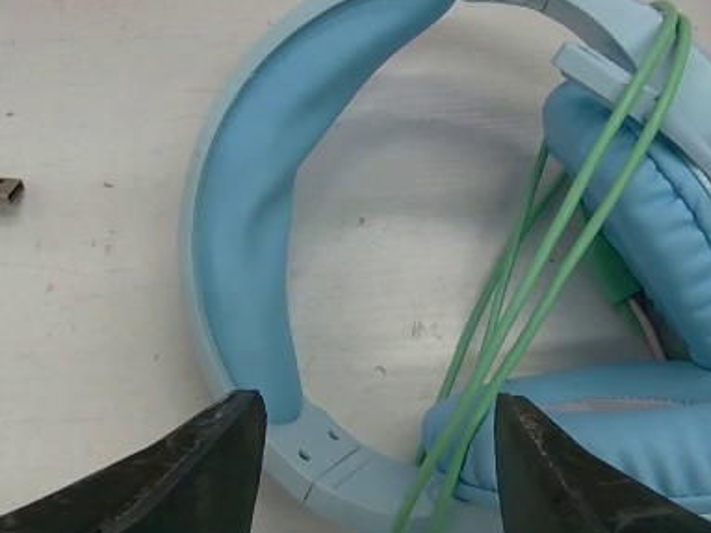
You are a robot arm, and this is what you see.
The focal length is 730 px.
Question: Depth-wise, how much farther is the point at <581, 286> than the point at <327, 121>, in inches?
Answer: 1.4 in

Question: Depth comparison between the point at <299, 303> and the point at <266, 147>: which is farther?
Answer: the point at <299, 303>

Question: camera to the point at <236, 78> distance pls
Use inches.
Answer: 8.7 in

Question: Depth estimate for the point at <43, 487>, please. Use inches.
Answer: 10.0 in

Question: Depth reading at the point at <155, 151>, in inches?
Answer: 11.1 in

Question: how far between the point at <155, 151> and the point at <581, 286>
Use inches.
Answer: 6.6 in

